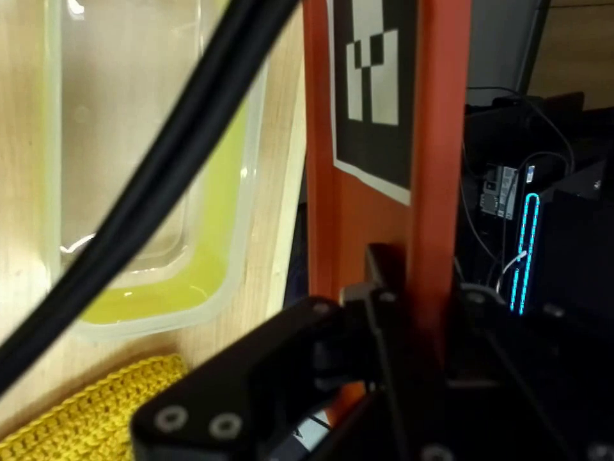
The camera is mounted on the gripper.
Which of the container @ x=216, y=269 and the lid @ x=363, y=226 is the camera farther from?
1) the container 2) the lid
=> 1
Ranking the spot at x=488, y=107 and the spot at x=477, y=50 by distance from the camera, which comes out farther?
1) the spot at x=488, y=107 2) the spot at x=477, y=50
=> 2
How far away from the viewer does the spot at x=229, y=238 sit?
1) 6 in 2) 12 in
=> 2
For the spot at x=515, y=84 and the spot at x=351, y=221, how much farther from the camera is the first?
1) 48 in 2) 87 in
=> 2
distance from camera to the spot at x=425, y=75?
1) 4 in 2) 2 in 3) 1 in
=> 1
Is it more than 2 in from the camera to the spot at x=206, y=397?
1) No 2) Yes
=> 2
